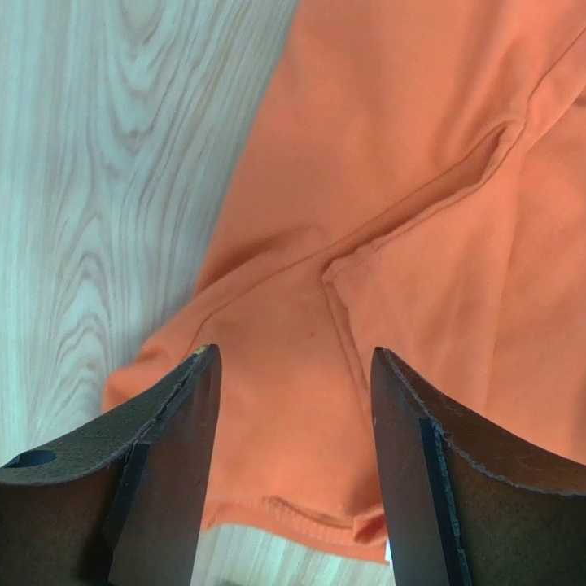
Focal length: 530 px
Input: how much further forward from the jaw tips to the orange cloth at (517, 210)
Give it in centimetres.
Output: About 6.3 centimeters along the axis.
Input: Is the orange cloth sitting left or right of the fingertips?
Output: Confirmed: right.
